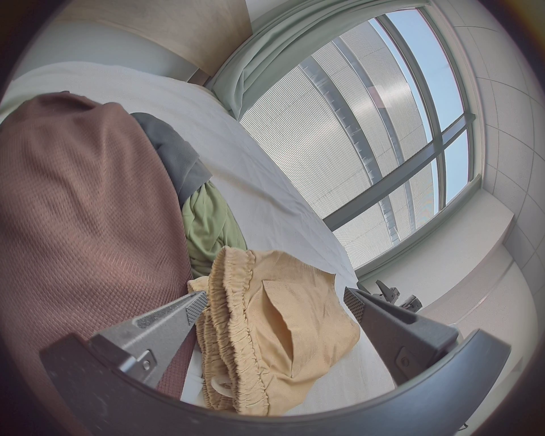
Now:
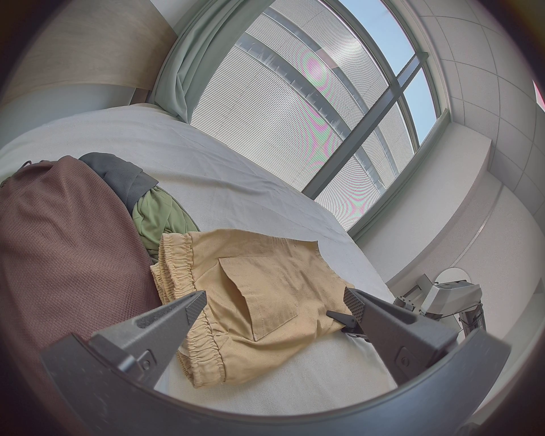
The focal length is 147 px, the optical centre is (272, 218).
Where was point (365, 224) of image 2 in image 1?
[371, 269]
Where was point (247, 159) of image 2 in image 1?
[282, 175]
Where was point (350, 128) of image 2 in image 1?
[381, 170]
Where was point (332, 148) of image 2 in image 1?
[359, 187]
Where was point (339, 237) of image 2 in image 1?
[349, 276]
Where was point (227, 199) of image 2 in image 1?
[267, 214]
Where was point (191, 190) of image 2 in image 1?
[237, 194]
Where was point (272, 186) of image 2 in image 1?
[300, 209]
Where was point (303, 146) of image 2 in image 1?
[336, 177]
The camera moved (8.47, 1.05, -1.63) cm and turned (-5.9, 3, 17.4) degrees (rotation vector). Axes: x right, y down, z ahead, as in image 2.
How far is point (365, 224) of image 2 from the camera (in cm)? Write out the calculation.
Match in image 1: (371, 269)
Lens distortion: too large to triangulate
Depth ≈ 185.4 cm
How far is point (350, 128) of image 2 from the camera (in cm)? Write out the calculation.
Match in image 1: (381, 170)
Lens distortion: too large to triangulate
Depth ≈ 122.6 cm
